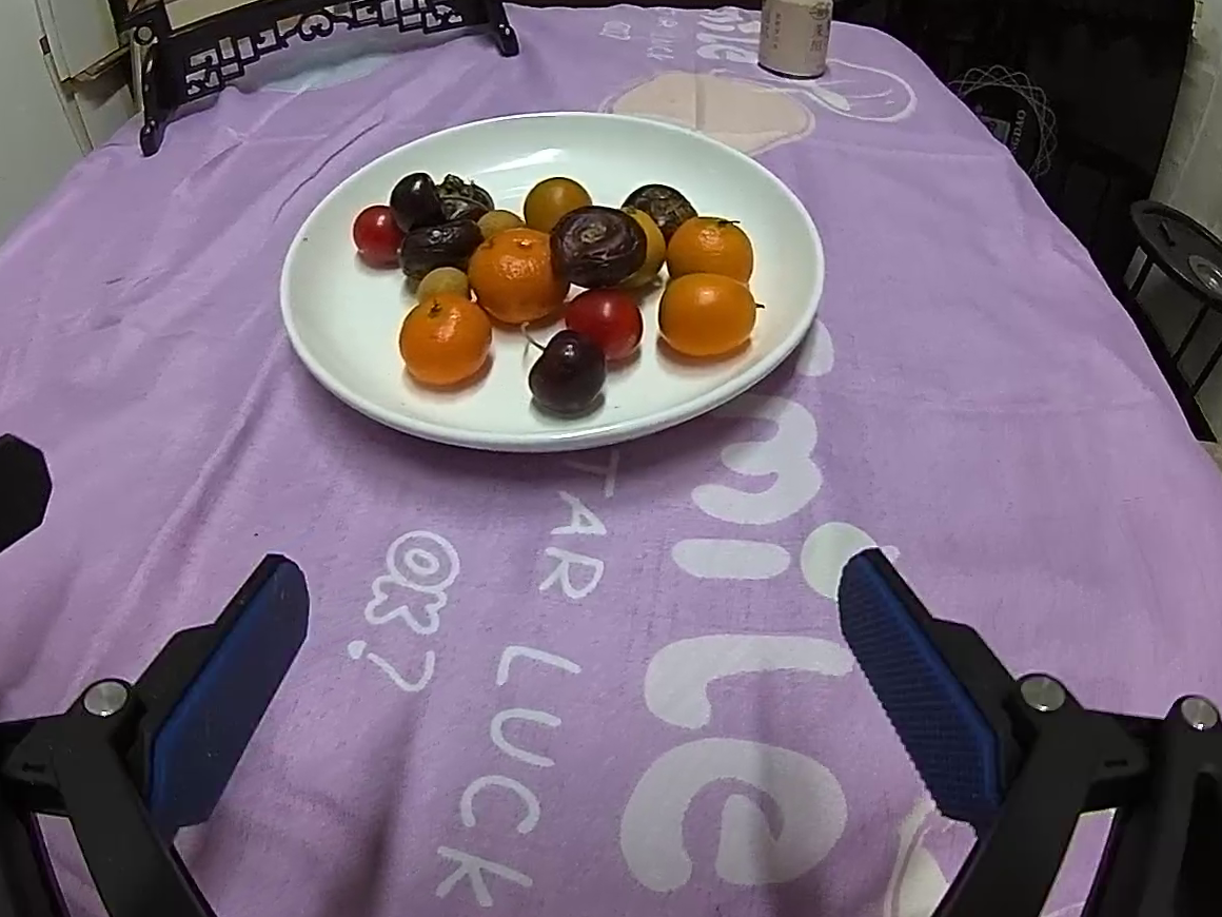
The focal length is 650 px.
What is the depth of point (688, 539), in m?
0.223
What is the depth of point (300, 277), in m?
0.288
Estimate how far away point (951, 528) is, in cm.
21.2
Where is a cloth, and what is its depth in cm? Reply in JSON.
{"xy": [572, 778], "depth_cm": 16.6}
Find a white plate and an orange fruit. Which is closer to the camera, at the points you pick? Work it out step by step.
White plate: pixel (343, 308), depth ~ 29.8 cm
Orange fruit: pixel (706, 312), depth ~ 25.4 cm
Compare the depths: 25.4 < 29.8
Answer: orange fruit
